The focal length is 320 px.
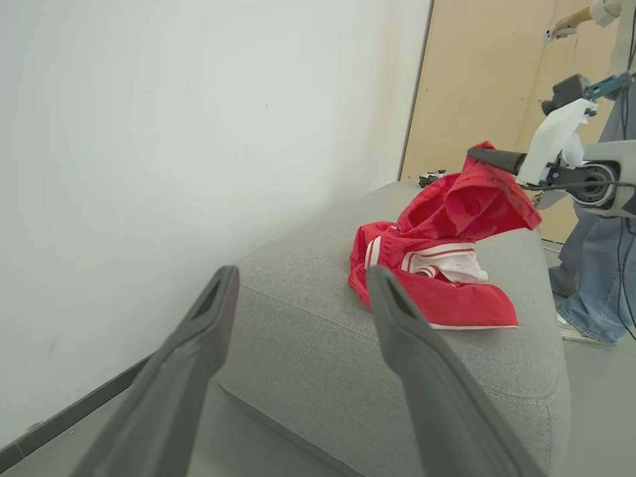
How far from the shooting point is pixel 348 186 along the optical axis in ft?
5.186

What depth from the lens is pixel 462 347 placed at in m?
0.431

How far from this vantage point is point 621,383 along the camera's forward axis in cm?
91.1

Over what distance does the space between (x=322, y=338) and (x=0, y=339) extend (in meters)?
0.558

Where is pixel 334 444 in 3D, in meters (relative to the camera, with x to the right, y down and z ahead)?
(0.027, 0.341, 0.511)

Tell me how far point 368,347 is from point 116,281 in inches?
21.92

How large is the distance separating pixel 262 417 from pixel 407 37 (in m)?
1.853

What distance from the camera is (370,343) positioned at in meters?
0.461

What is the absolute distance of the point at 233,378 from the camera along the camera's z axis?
59.9 centimetres

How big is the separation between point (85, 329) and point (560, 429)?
0.835m

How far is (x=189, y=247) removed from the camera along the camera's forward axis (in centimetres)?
82.7

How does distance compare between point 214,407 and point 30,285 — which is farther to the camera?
point 214,407

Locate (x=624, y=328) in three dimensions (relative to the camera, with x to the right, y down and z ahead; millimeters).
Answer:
(1017, 297, 1031)

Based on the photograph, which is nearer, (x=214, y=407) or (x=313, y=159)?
(x=214, y=407)

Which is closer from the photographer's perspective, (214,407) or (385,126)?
(214,407)

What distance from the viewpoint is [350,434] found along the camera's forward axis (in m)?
0.485

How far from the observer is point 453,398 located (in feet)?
0.211

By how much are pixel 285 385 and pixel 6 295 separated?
0.499 meters

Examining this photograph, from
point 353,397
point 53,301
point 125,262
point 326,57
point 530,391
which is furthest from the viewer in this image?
point 326,57

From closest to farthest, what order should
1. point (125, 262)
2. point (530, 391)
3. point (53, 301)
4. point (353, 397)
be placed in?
1. point (530, 391)
2. point (353, 397)
3. point (53, 301)
4. point (125, 262)

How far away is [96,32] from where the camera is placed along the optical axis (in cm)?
53.1

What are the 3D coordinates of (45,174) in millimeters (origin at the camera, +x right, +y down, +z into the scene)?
(-460, -109, 519)

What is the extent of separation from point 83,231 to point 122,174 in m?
0.134
